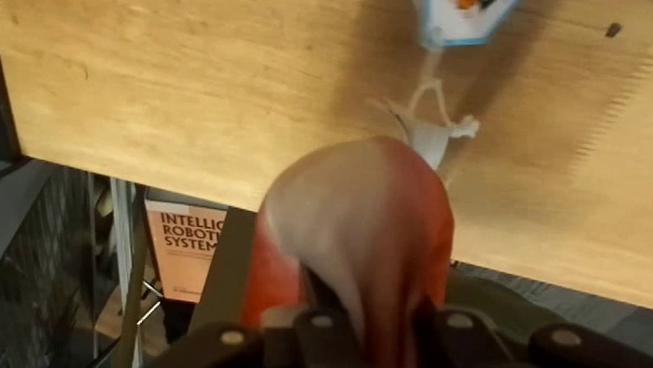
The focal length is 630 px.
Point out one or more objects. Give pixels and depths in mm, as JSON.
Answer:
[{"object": "radish", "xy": [362, 212], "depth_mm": 159}]

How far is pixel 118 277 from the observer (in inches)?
76.37

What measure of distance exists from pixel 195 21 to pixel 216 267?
1.865 ft

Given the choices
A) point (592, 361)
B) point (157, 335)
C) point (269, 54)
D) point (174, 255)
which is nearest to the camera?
point (592, 361)

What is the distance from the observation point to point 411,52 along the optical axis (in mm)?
271

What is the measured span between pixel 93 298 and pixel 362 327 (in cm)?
188.3

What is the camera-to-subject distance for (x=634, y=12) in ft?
0.814

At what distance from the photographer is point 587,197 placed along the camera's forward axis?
314mm

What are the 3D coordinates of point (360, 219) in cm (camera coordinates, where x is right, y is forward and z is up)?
(0.8, 15.8, -0.9)

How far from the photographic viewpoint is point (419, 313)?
144 millimetres

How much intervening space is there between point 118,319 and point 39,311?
648 millimetres

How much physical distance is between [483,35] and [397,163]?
0.114m

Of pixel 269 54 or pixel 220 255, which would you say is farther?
pixel 220 255

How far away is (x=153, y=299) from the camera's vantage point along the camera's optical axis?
1.643 metres

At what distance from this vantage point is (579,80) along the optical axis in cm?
27.0

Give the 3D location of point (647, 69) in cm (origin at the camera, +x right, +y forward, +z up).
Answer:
(12.1, 26.4, 4.3)

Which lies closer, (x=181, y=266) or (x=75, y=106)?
(x=75, y=106)

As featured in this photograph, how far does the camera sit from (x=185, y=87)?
300mm
